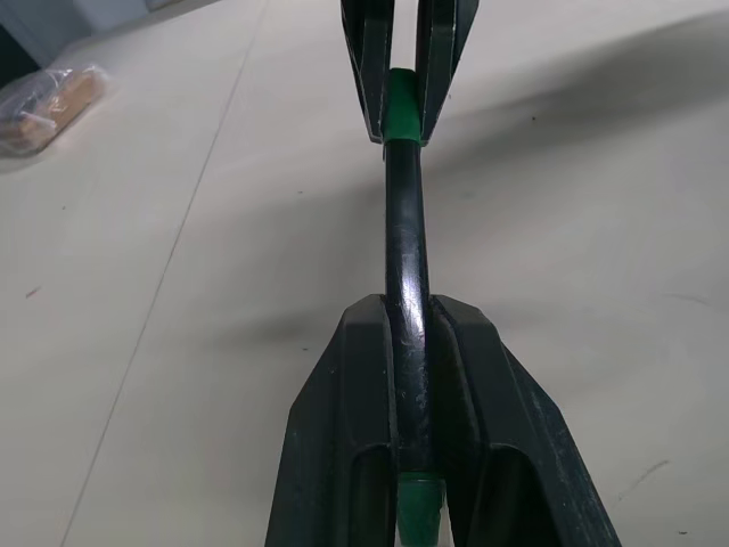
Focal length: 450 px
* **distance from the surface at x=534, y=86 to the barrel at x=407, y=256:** 220 mm
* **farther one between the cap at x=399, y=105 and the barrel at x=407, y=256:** the cap
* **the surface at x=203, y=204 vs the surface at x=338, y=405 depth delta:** 247 mm
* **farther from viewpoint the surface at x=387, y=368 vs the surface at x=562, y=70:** the surface at x=562, y=70
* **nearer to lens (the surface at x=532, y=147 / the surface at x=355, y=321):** the surface at x=355, y=321
